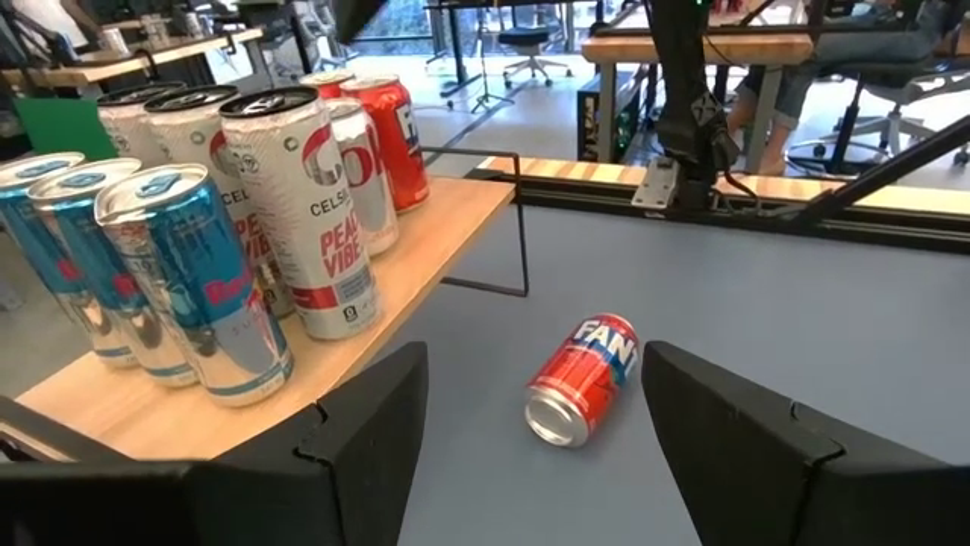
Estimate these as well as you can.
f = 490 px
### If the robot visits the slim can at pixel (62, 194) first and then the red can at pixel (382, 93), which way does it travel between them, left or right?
right

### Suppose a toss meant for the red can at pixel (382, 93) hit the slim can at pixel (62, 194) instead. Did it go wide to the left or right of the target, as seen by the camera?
left

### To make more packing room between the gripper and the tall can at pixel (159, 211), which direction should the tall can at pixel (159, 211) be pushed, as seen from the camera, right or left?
left

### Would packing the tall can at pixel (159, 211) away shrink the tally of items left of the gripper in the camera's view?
yes

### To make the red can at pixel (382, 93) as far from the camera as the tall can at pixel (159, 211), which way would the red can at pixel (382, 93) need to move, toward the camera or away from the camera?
toward the camera

